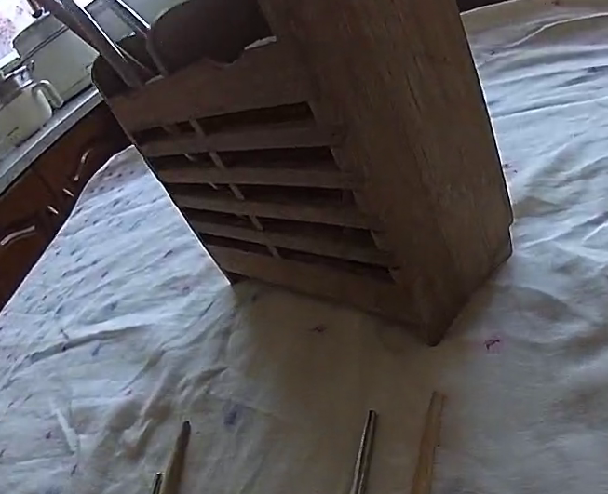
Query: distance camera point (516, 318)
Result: 187 mm
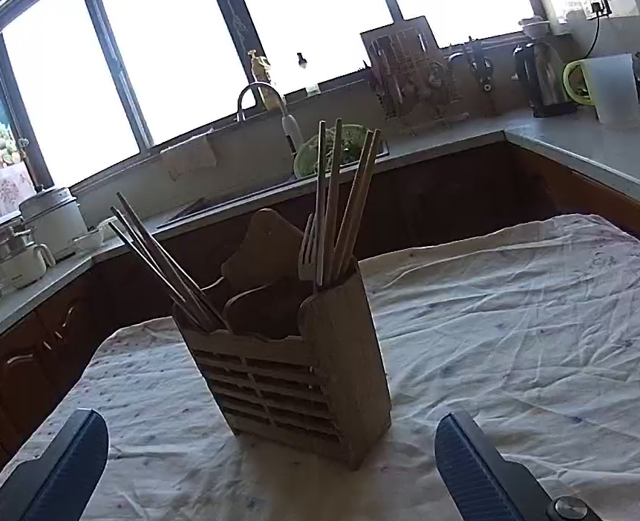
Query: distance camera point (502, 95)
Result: 1505 mm
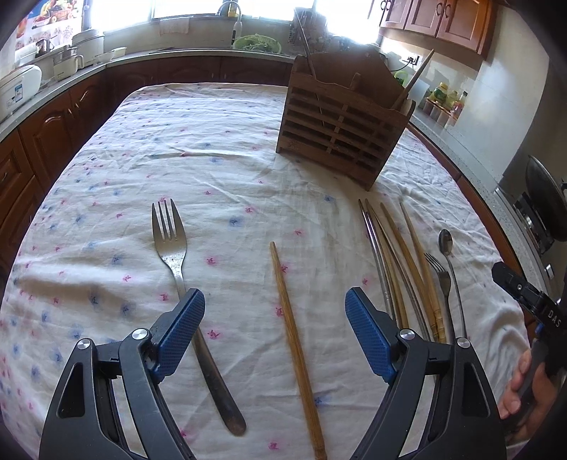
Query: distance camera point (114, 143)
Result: 246 mm
